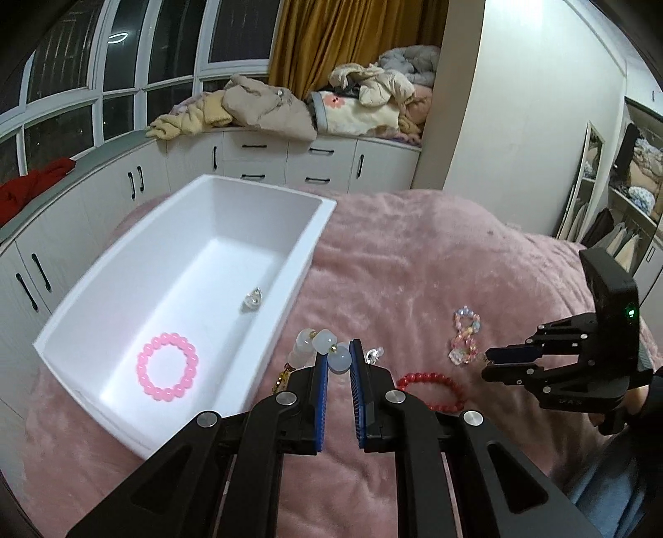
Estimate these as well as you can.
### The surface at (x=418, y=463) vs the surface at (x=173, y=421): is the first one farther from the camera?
No.

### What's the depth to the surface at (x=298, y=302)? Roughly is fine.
0.29 metres.

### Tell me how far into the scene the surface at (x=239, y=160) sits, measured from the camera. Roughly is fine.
1.17 metres.

